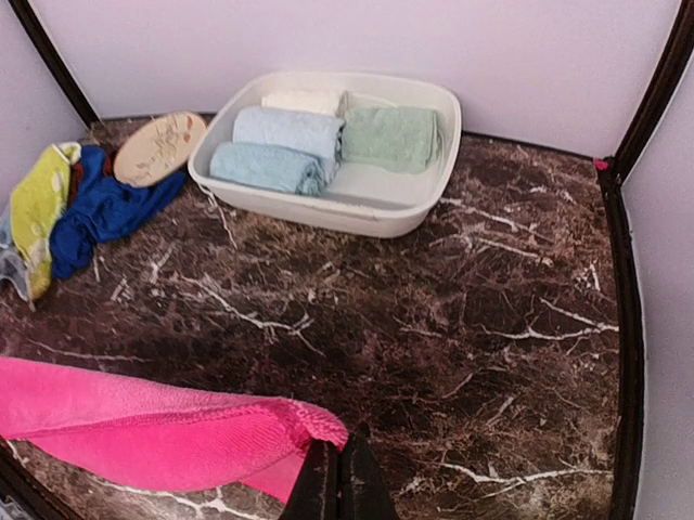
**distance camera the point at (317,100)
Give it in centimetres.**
55.3 centimetres

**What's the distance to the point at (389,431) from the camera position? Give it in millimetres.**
352 millimetres

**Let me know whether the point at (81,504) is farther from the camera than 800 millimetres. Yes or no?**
no

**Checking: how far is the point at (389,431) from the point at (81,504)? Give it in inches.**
15.8 inches

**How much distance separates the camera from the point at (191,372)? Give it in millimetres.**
409 millimetres

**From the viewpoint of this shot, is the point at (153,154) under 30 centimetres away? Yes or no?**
no

